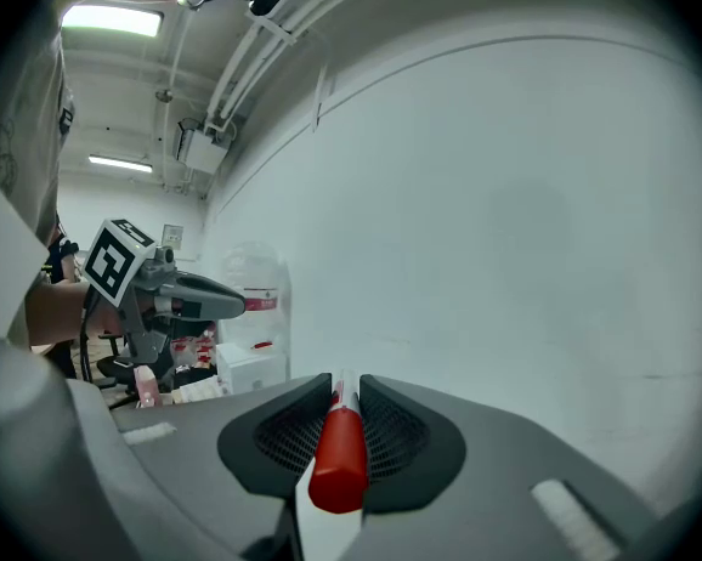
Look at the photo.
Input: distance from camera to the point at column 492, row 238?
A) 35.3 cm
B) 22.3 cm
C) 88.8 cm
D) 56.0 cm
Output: A
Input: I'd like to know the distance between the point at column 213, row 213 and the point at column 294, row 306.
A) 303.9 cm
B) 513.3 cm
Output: A
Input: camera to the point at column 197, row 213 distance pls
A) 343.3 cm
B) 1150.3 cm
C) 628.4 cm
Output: A
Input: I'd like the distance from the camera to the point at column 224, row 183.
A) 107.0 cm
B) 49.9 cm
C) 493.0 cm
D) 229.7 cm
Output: D
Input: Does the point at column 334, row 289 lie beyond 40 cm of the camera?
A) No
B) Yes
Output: B
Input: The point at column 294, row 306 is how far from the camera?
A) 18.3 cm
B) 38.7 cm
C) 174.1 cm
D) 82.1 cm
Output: D
